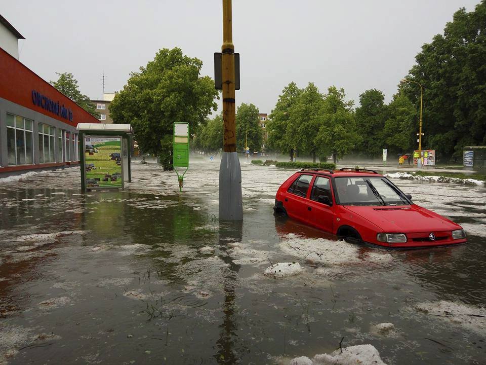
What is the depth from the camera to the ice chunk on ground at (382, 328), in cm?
333.0
